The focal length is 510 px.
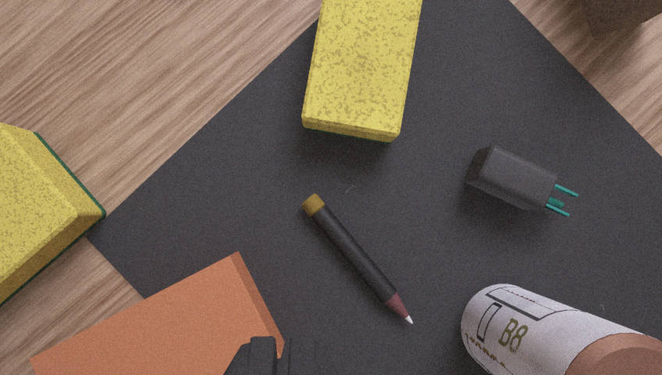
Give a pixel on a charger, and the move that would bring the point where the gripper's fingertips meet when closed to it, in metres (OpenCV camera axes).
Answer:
(515, 180), offset (0.116, -0.041, 0.173)

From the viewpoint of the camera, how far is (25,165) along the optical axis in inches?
10.71

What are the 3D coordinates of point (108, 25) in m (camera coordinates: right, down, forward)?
(-0.140, -0.102, 0.318)

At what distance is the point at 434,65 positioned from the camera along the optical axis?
0.322 m

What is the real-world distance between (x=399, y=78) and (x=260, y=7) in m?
0.105

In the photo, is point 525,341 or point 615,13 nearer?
point 525,341

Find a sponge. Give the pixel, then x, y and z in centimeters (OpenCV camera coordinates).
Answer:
(361, 68), at (1.7, -6.7, 28.6)

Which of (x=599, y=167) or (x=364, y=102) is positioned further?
(x=599, y=167)

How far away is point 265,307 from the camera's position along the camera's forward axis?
307 mm

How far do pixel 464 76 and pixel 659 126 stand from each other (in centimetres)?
13.0

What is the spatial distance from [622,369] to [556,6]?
0.776 ft

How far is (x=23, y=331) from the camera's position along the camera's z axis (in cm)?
30.8

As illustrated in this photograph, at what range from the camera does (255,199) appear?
0.314 metres

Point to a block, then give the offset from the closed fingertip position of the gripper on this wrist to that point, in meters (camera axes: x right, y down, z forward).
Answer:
[172, 330], offset (-0.076, 0.041, 0.161)

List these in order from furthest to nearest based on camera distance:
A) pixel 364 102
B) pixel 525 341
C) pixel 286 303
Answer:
pixel 286 303 > pixel 364 102 > pixel 525 341

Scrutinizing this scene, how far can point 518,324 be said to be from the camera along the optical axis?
239 mm

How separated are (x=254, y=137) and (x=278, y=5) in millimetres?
86

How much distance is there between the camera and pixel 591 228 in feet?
1.049

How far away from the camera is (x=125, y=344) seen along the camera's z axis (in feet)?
0.904

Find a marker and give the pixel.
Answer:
(354,255)

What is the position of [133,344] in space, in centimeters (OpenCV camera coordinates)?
(-10.7, 8.5, 27.6)

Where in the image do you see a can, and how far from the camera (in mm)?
[550,337], 209 mm
